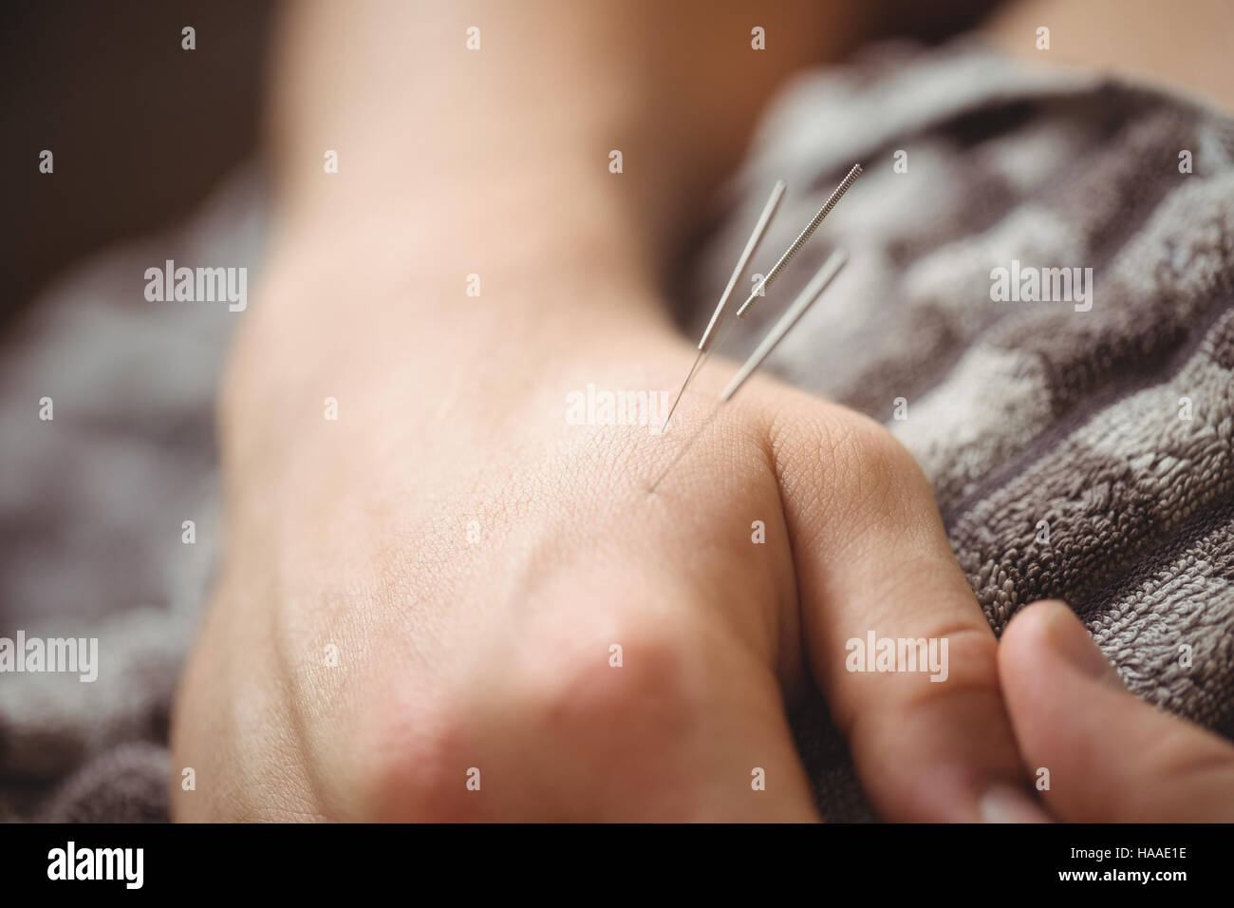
Measured across, the acupuncture needle @ [729, 288] comes to 0.001 m.
Relative to the camera, the acupuncture needle @ [729, 288] sits at a depth of 0.140 m.
